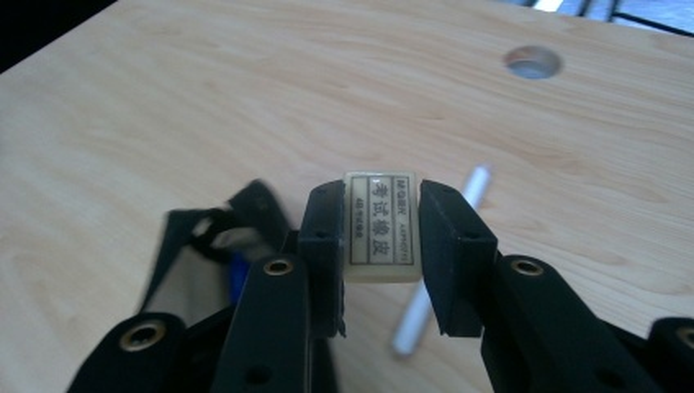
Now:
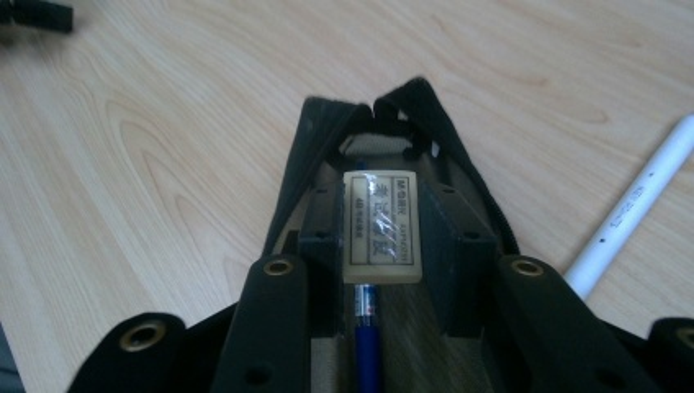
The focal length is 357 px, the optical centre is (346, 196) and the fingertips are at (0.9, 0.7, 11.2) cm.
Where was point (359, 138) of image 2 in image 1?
[234, 231]
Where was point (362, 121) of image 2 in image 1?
[225, 219]
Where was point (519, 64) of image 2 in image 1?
[360, 146]
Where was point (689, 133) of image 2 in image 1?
[479, 178]
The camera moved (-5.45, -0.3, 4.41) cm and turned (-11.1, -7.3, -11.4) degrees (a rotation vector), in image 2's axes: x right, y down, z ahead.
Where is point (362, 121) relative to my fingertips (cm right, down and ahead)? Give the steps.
In image 1: (225, 219)
Lens distortion: small
Corrected for the turn = (225, 219) rotated by (11.1, 7.3, 11.4) degrees = (277, 131)
Parallax in x = 277 - 362 = -85 px
Pixels from centre = 277 - 346 = -69 px
Depth = (focal length · move right - pixels from centre · move ahead) / parallax = (357 · (-5.45) - (-69) · 4.41) / (-85) = (-1945.65 - (-304.29)) / (-85) = -1641.36 / (-85) = 19.3 cm
Right of the camera = (x - centre x) · depth / focal length = (362 - 346) · 19.3 / 357 = 0.9 cm
Down from the camera = (y - centre y) · depth / focal length = (121 - 196) · 19.3 / 357 = -4.1 cm
From the fingertips = (right, down, depth) - fingertips = (0.9, -4.1, 19.3) - (0.9, 0.7, 11.2) = (0.0, -4.8, 8.1) cm
Between the fingers? no
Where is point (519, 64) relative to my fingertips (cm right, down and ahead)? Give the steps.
In image 1: (360, 146)
Lens distortion: small
Corrected for the turn = (360, 146) rotated by (11.1, 7.3, 11.4) degrees = (425, 80)
Parallax in x = 425 - 519 = -94 px
Pixels from centre = 425 - 346 = 79 px
Depth = (focal length · move right - pixels from centre · move ahead) / parallax = (357 · (-5.45) - 79 · 4.41) / (-94) = (-1945.65 - 348.39) / (-94) = -2294.04 / (-94) = 24.4 cm
Right of the camera = (x - centre x) · depth / focal length = (519 - 346) · 24.4 / 357 = 11.8 cm
Down from the camera = (y - centre y) · depth / focal length = (64 - 196) · 24.4 / 357 = -9.0 cm
From the fingertips = (right, down, depth) - fingertips = (11.8, -9.0, 24.4) - (0.9, 0.7, 11.2) = (10.9, -9.7, 13.2) cm
Between the fingers? no
